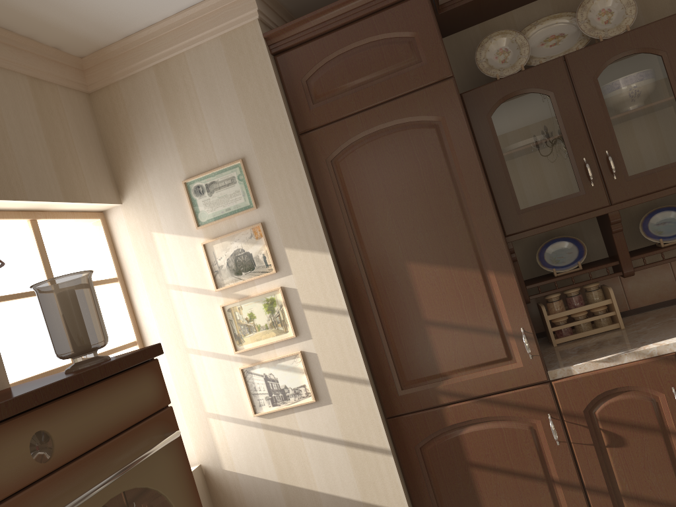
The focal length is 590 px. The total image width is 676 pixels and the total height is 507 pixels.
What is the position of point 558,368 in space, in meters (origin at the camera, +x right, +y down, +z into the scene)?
(0.77, 0.40, 2.04)

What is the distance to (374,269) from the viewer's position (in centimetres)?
217

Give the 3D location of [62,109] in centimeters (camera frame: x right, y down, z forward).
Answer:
(-104, -54, 221)

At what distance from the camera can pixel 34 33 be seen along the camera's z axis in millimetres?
2061

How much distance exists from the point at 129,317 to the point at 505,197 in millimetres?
1582

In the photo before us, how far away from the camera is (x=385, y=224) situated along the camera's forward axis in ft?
7.04

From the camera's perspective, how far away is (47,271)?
2.03m

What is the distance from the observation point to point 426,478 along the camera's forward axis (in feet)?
7.10

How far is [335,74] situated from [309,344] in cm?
101

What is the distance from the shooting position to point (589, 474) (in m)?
2.01

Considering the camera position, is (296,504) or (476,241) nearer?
(476,241)

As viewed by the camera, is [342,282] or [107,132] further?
[107,132]

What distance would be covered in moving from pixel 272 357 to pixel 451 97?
1.17m

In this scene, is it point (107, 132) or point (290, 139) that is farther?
point (107, 132)

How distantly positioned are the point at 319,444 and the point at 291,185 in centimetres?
99

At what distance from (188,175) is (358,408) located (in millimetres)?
1109

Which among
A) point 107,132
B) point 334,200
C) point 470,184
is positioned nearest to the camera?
point 470,184

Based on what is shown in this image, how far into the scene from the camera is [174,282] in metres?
2.35

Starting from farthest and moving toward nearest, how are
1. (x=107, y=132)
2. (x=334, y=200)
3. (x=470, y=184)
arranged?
(x=107, y=132) > (x=334, y=200) > (x=470, y=184)

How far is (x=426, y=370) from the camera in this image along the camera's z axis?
2141mm

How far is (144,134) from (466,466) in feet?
5.81

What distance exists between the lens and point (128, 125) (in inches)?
92.8

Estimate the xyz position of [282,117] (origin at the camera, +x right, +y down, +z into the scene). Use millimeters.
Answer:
(-206, -509, 2184)
